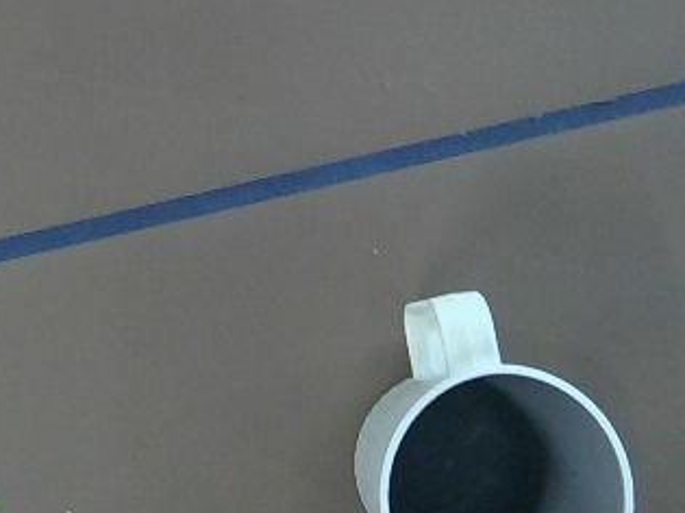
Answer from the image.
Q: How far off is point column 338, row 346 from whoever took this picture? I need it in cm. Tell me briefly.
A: Looks like 42.2 cm.
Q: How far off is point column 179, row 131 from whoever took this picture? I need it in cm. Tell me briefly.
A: Looks like 42.4 cm.
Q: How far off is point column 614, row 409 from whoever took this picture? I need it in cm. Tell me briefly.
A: Looks like 43.1 cm.
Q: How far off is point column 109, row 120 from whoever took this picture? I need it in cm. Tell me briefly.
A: Looks like 42.2 cm.
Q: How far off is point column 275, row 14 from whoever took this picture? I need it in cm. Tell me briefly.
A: Looks like 43.4 cm.
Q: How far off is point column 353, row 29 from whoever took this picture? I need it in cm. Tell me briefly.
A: Looks like 43.7 cm.
